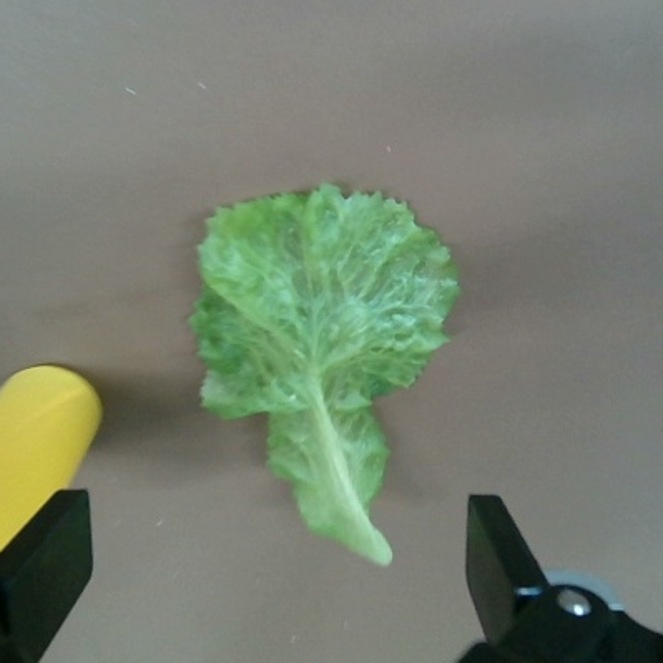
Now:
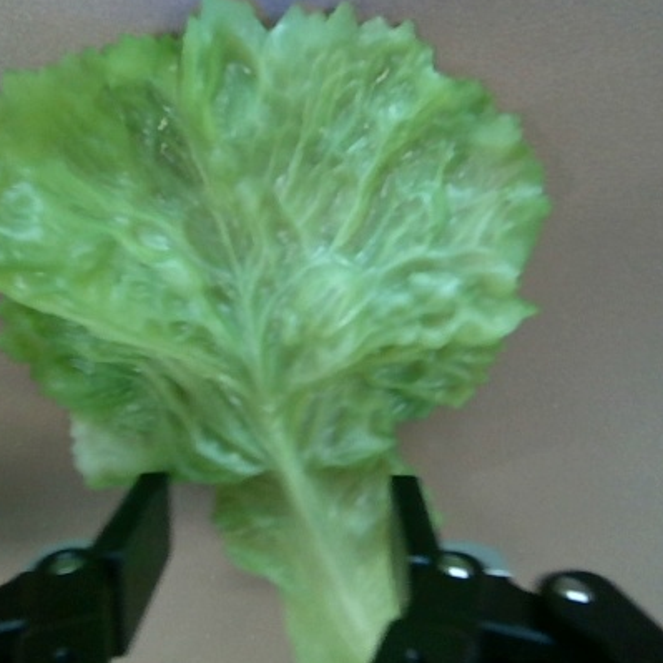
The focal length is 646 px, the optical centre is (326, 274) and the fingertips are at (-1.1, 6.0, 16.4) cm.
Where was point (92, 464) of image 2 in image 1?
[209, 402]
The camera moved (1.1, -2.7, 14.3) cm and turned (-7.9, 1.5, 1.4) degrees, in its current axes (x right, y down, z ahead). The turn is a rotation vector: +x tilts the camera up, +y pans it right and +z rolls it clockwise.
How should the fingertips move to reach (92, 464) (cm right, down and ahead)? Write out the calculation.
Match in image 1: (209, 402)
Lens distortion: small
Corrected for the turn = (209, 402) rotated by (7.9, -1.5, -1.4) degrees = (196, 315)
Parallax in y = 315 - 464 = -149 px
Pixels from centre = 315 - 274 = 41 px
Depth = (focal length · move down - pixels from centre · move ahead) / parallax = (646 · (-2.7) - 41 · 14.3) / (-149) = (-1744.2 - 586.3) / (-149) = -2330.5 / (-149) = 15.6 cm
Right of the camera = (x - centre x) · depth / focal length = (92 - 326) · 15.6 / 646 = -5.7 cm
Down from the camera = (y - centre y) · depth / focal length = (464 - 274) · 15.6 / 646 = 4.6 cm
Offset = (right, down, depth) - fingertips = (-5.7, 4.6, 15.6) - (-1.1, 6.0, 16.4) = (-4.6, -1.4, -0.8) cm
Would the fingertips close on that exact spot? maybe
